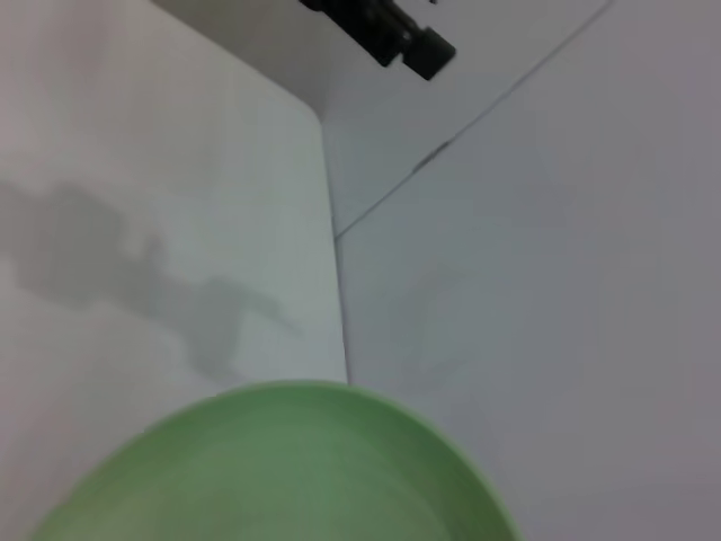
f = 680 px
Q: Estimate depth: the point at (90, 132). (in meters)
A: 0.554
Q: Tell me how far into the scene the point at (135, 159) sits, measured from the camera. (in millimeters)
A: 574
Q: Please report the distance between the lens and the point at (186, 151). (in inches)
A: 24.7
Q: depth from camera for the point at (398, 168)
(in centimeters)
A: 68.1
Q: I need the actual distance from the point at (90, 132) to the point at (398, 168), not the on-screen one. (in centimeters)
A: 28.3
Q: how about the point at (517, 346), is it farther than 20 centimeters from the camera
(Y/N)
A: Y
